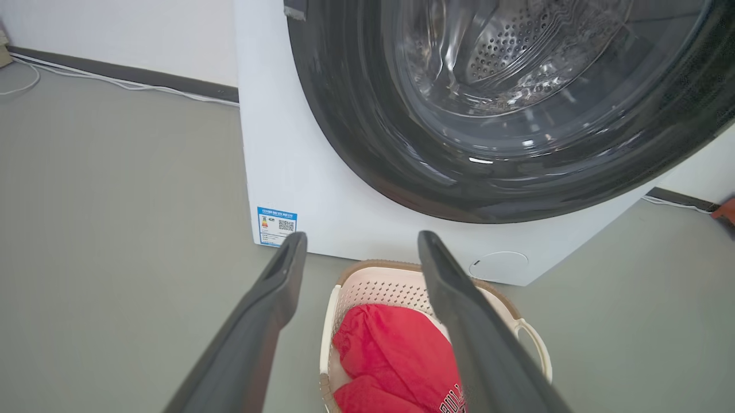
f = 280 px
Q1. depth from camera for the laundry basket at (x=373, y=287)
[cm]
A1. I'd estimate 44.9 cm.

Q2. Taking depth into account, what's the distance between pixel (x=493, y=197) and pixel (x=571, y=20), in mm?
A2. I'd say 217 mm.

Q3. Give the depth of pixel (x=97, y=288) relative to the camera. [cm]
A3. 45.5 cm or so.

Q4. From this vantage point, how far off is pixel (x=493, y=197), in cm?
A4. 38.5 cm, roughly.

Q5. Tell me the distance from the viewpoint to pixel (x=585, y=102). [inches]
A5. Approximately 12.9 in.

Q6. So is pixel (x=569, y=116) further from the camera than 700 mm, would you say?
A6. nope

